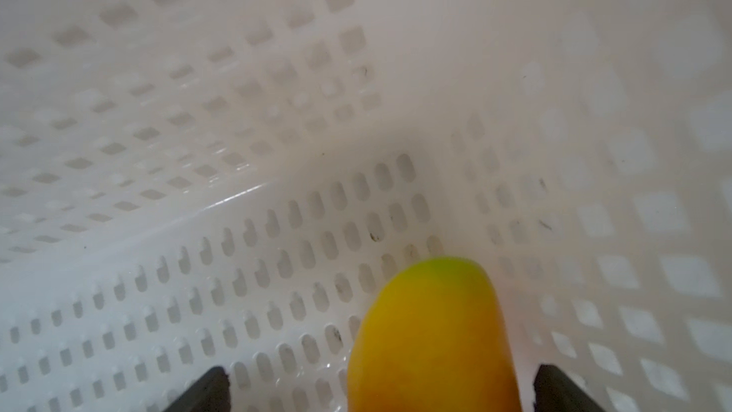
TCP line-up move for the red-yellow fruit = 1.4 centimeters to the right and 1.2 centimeters up
